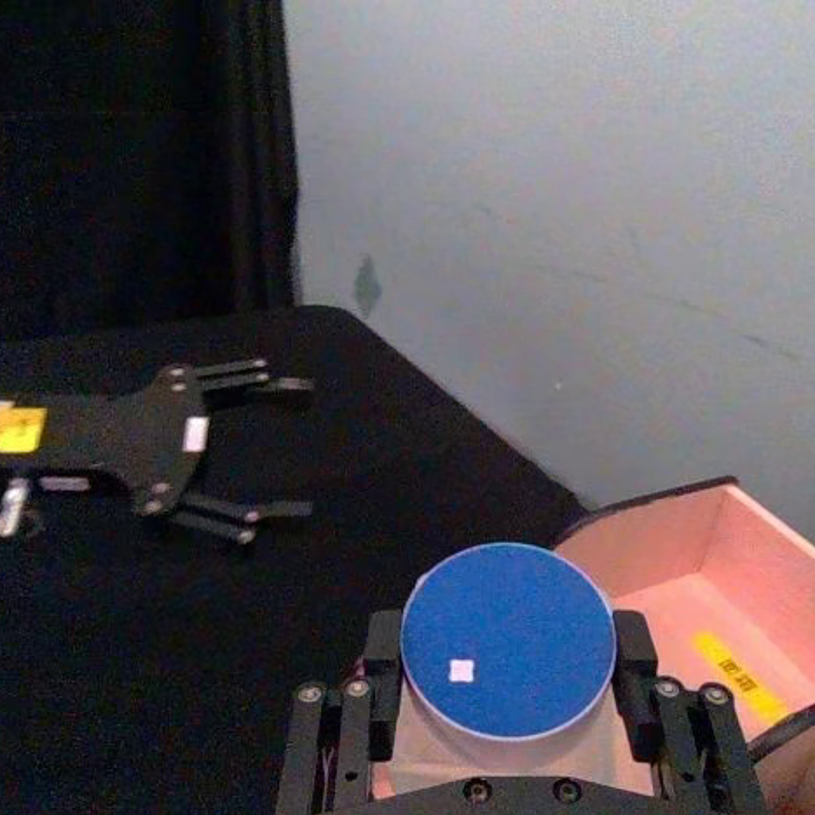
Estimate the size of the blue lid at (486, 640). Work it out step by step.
True span ≈ 4.5 cm
Edge pixels: (402, 640), (613, 640)
Span in pixels = 613 − 402 = 211 px
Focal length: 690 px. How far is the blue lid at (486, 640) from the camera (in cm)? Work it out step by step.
Distance = focal length × true span ÷ span in pixels = 690 × 4.5 ÷ 211 = 14.7 cm
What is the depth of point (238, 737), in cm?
33.9
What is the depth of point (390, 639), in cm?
14.6
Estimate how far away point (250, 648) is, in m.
0.388
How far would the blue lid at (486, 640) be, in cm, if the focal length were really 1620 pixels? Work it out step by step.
Distance = focal length × true span ÷ span in pixels = 1620 × 4.5 ÷ 211 = 34.5 cm
